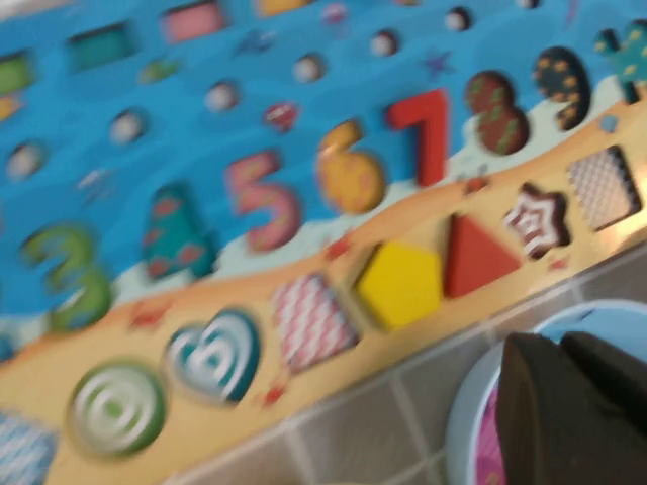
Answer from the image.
[request] Distance of the point at (59, 372) relative to the point at (247, 417) in cm? Number only.
[reply] 7.4
[request] Distance of the point at (542, 249) relative to the point at (599, 90) in cm? Number only.
[reply] 8.2
[request] Distance of the point at (311, 291) relative to the point at (176, 97) in cm? Number only.
[reply] 10.0
[request] Say the depth of the point at (247, 417). I need it in cm. Number only.
[reply] 24.7
[request] Tell me the distance from the viewpoint to the point at (542, 249). I need it in cm. Number only.
[reply] 27.5
[request] From where this photo was taken, how far away is the point at (59, 372) in cm? Number only.
[reply] 23.9
[request] How far from the camera would you say the point at (311, 291) is in cm? Number only.
[reply] 25.3
[request] From where the camera stands, is the point at (599, 90) or the point at (244, 320) closer?
[reply] point at (244, 320)
